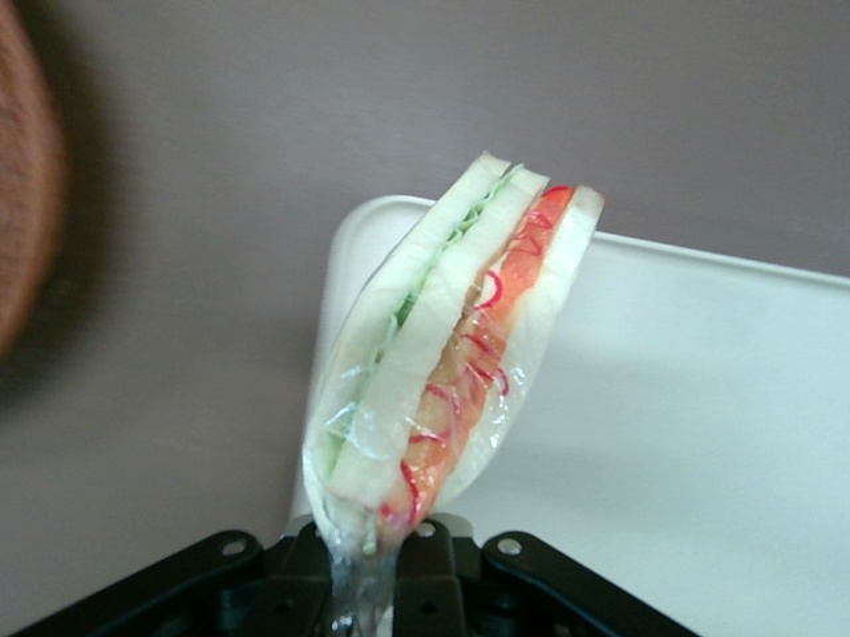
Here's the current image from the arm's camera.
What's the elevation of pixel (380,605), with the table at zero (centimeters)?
17.6 centimeters
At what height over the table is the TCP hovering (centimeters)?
12.3 centimeters
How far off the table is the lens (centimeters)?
27.6 centimeters
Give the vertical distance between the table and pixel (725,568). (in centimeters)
0.0 centimeters
